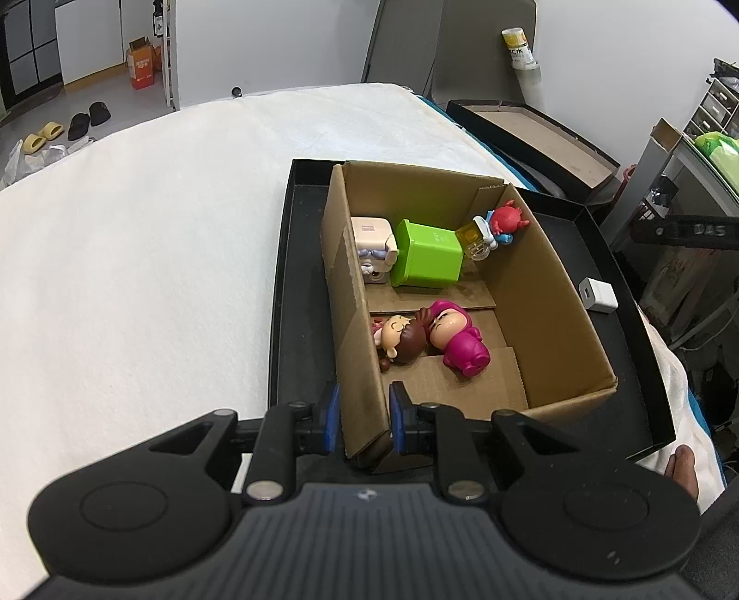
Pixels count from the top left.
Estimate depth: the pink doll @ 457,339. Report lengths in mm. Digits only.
245
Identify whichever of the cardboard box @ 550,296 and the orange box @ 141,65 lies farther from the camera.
orange box
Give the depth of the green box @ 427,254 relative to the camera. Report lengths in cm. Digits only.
26.9
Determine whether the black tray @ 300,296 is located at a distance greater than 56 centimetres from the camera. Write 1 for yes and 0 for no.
0
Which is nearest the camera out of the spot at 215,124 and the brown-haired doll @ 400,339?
brown-haired doll @ 400,339
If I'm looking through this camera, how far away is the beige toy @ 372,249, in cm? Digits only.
26.6
